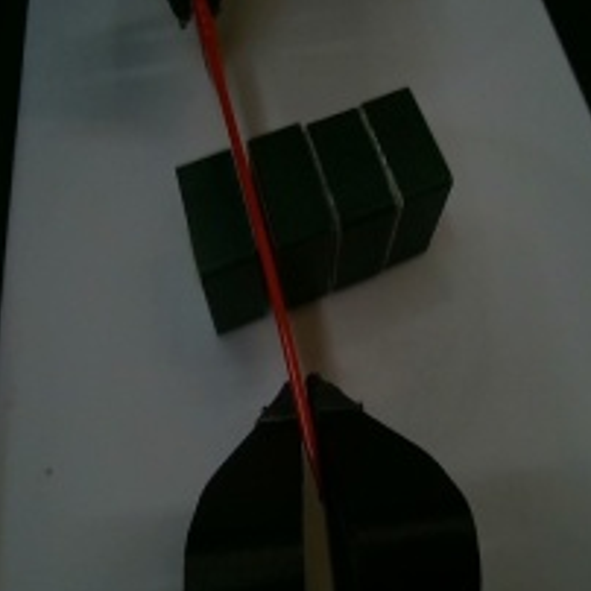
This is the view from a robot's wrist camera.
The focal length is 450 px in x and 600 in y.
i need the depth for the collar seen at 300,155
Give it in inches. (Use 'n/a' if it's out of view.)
n/a
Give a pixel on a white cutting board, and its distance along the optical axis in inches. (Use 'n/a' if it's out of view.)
100,390, 6.7 inches
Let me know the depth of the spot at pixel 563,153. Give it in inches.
8.2 inches
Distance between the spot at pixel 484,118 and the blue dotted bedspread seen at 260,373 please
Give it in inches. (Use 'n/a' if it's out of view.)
n/a
